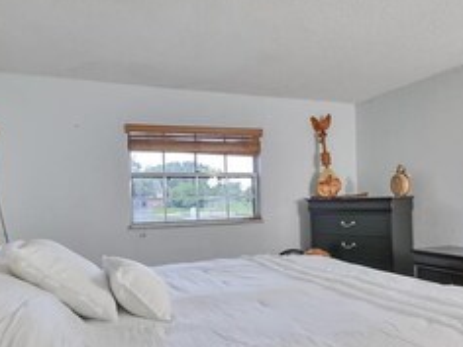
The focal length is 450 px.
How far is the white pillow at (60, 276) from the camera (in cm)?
129.2
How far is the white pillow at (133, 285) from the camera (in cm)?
136.5
